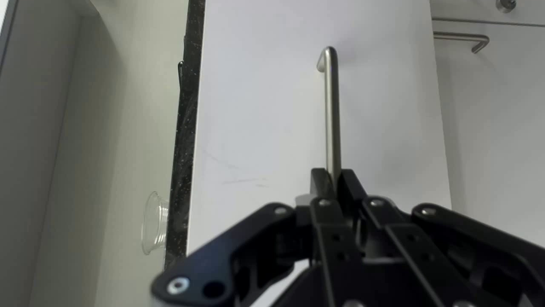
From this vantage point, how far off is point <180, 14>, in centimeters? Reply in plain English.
Approximately 100.4 centimeters.

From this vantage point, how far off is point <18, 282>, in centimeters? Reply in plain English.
Approximately 76.3 centimeters.

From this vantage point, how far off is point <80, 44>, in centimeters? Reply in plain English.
Approximately 96.3 centimeters.

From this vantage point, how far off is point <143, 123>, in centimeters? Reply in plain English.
Approximately 91.5 centimeters.

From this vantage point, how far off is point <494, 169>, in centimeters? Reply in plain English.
Approximately 36.8 centimeters.

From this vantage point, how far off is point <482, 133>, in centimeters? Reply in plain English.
Approximately 37.7 centimeters.

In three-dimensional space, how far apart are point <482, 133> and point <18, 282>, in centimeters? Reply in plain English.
About 101.4 centimeters apart.

